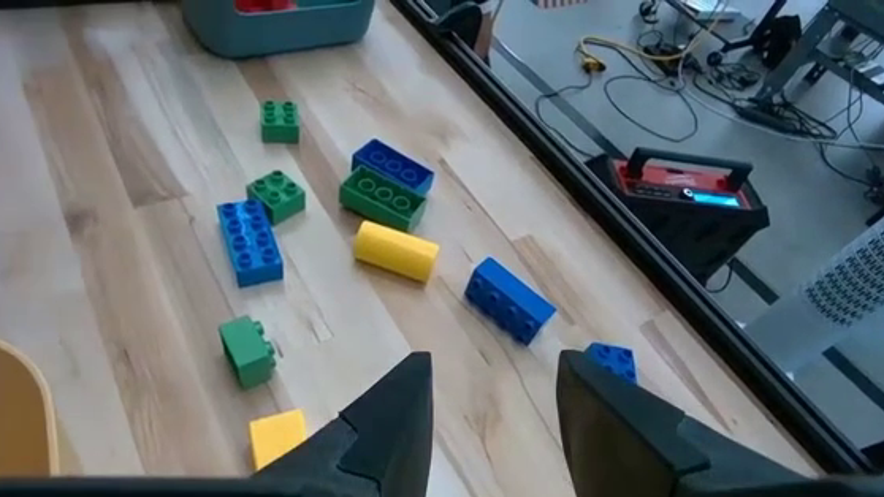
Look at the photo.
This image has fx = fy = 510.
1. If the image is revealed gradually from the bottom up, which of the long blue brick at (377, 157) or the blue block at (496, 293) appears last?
The long blue brick.
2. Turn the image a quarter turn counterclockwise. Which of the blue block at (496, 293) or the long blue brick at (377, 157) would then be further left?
The long blue brick.
